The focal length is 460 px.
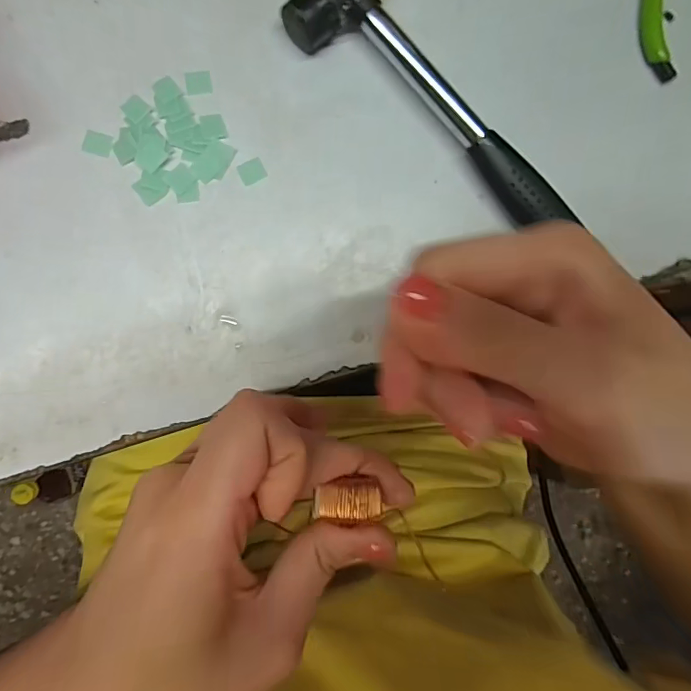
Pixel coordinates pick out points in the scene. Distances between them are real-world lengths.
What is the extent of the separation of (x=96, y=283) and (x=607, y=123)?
0.315m

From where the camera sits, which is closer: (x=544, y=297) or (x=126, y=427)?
(x=544, y=297)

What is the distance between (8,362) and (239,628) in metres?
0.151

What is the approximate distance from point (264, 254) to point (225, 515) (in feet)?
0.400

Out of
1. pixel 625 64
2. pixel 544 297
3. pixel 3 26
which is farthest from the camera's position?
pixel 625 64

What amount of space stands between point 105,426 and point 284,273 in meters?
0.105

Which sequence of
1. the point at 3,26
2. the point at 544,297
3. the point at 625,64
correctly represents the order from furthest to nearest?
the point at 625,64 > the point at 3,26 > the point at 544,297

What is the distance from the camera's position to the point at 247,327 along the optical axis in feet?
0.705

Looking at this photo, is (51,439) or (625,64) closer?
(51,439)

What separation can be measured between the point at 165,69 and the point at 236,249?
9.0cm

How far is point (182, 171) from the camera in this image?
0.204 m

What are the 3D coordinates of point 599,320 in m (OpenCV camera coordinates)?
(0.068, -0.007, 0.127)

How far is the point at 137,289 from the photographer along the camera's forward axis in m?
0.207

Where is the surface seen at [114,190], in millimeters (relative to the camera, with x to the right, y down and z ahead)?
(-106, -71, 201)

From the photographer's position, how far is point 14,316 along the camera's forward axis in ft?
0.657

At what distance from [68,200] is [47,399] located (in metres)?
0.090

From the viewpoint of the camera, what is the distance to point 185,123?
20.3 cm

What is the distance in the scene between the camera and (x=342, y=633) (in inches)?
8.35

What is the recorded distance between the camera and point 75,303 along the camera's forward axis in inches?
8.03

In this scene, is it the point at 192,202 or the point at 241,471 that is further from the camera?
the point at 192,202

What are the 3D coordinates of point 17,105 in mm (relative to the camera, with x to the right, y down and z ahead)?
(-148, -108, 193)

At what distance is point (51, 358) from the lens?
20.4cm

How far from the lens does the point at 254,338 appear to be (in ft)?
0.706
